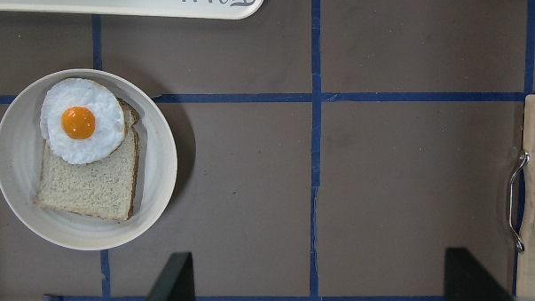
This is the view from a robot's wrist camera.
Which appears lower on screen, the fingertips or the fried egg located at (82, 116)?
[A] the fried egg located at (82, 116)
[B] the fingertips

[B] the fingertips

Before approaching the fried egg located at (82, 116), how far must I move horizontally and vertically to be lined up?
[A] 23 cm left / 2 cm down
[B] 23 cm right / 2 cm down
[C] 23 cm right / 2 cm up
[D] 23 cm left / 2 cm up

[D] 23 cm left / 2 cm up

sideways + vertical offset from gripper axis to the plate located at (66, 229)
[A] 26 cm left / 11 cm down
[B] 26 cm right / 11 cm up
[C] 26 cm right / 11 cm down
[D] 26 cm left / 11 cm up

[A] 26 cm left / 11 cm down

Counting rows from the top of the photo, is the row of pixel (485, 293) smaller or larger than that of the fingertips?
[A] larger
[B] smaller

[A] larger

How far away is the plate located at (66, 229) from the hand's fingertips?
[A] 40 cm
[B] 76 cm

[A] 40 cm

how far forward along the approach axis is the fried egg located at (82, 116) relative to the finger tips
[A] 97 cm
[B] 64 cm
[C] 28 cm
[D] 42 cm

[C] 28 cm

